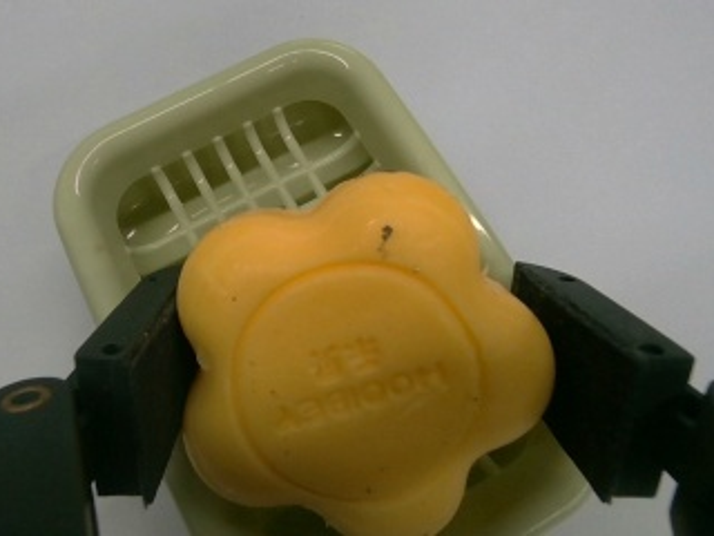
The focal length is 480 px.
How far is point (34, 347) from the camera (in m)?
0.13
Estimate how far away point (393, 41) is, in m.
0.15
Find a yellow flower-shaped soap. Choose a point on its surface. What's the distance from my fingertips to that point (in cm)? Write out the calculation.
Where the fingertips would meet: pixel (347, 295), depth ≈ 11.2 cm
Yellow flower-shaped soap: pixel (373, 351), depth ≈ 6.9 cm
Ahead = object depth − fingertip depth = 6.9 − 11.2 = -4.3 cm
Right of the fingertips ≈ 0.0 cm
Down from the fingertips ≈ 0.5 cm
Distance = √(ahead² + right² + down²) = √((-4.3)² + 0.0² + 0.5²) = 4.3 cm
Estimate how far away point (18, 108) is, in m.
0.15
